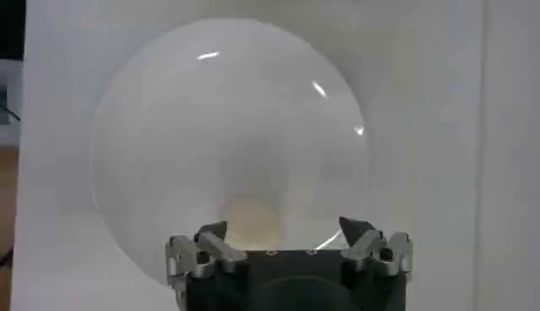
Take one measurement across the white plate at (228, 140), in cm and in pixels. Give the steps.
Actual size ≈ 30.6 cm
Edge pixels: (91, 173), (358, 109)
Size in the image = √((358 − 91)² + (173 − 109)²) = 275 px
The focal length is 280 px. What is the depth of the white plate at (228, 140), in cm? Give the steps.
Distance = focal length × actual size ÷ size in the image = 280 × 30.6 ÷ 275 = 31.2 cm
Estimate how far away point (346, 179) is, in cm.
34.8
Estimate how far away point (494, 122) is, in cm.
41.0
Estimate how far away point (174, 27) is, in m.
0.316
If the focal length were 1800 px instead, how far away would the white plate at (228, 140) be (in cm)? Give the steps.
Distance = focal length × actual size ÷ size in the image = 1800 × 30.6 ÷ 275 = 200.3 cm
